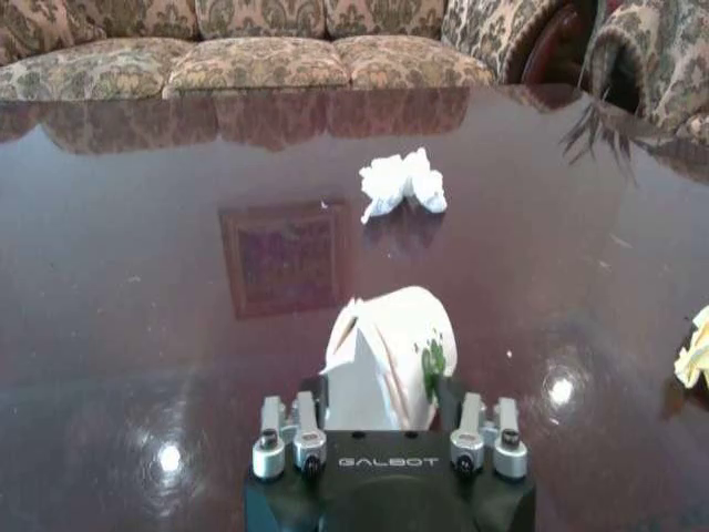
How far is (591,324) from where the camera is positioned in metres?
0.31

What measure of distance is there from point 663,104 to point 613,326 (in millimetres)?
1043

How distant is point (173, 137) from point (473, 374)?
563 millimetres

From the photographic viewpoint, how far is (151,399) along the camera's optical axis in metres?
0.25

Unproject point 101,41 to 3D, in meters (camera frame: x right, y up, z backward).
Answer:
(-0.969, 0.655, -1.353)

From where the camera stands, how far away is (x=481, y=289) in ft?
1.12

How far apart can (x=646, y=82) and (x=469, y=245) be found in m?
1.07

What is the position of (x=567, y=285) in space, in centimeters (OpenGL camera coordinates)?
(20.5, -1.0, -35.0)

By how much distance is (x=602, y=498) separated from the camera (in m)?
0.21

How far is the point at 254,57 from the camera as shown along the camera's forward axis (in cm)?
118.6

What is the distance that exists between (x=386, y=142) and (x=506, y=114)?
0.957 ft

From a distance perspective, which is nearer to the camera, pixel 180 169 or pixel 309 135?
pixel 180 169

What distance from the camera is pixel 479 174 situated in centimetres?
52.3

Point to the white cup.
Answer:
(390, 355)

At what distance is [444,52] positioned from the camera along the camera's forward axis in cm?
133.0

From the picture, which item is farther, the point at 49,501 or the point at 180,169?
the point at 180,169

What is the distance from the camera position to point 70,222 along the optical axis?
0.41 m

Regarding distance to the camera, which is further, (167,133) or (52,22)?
(52,22)
